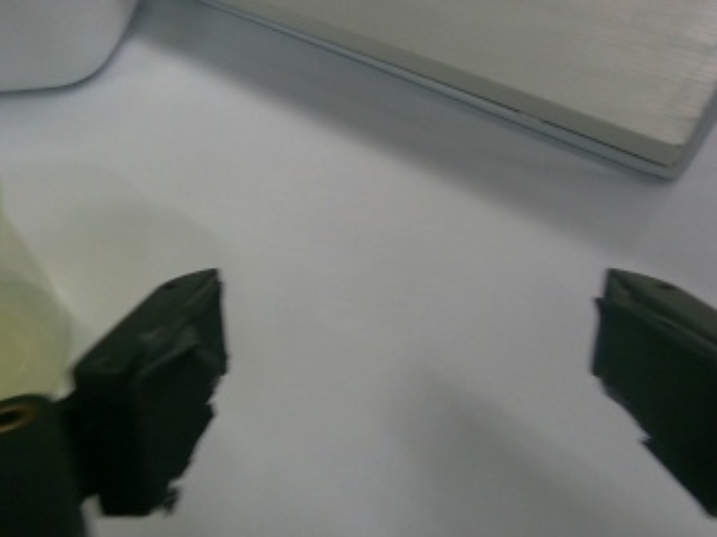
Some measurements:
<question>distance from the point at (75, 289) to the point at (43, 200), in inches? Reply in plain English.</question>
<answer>The Euclidean distance from the point at (75, 289) to the point at (43, 200) measures 2.2 in.</answer>
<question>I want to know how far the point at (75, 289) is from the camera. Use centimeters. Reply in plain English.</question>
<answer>Seen from the camera, the point at (75, 289) lies at a depth of 17.9 cm.</answer>
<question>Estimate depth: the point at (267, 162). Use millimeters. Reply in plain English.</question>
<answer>The estimated depth of the point at (267, 162) from the camera is 207 mm.</answer>
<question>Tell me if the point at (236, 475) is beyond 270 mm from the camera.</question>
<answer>No</answer>
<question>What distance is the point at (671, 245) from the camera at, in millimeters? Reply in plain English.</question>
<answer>In camera coordinates, the point at (671, 245) has a depth of 163 mm.</answer>
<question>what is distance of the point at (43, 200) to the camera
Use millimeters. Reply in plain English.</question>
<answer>In camera coordinates, the point at (43, 200) has a depth of 208 mm.</answer>
